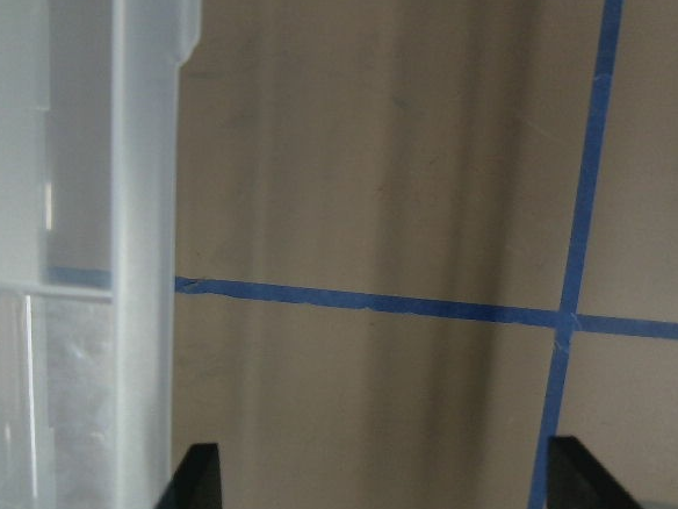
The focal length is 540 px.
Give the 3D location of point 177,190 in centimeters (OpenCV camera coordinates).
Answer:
(-9.2, -3.7, 30.8)

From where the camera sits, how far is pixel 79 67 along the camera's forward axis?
299 mm

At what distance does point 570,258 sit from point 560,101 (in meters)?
0.09

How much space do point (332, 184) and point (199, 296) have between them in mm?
103

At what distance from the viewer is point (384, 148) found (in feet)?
0.98

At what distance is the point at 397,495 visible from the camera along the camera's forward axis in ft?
1.10

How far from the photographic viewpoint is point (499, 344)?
31.6 cm

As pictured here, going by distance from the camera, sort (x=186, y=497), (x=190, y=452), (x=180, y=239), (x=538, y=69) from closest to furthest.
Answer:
(x=186, y=497) < (x=190, y=452) < (x=538, y=69) < (x=180, y=239)

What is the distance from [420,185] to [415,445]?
15.7 centimetres

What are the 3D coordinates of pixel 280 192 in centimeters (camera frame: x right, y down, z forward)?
(-3.3, -3.5, 30.6)

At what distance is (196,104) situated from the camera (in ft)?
0.98

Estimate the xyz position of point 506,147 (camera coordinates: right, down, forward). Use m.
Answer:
(0.092, -0.059, 0.297)

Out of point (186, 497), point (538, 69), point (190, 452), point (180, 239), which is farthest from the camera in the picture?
point (180, 239)

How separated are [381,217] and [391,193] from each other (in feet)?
0.05

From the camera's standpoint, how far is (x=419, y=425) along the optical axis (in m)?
0.33

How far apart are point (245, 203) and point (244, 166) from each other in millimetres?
21

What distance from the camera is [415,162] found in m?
0.30

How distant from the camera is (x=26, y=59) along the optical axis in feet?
0.98

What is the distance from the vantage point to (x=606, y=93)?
290 mm

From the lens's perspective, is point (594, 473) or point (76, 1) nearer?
point (594, 473)

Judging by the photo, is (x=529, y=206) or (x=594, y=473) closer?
(x=594, y=473)

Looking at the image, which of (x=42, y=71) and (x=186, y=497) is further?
(x=42, y=71)
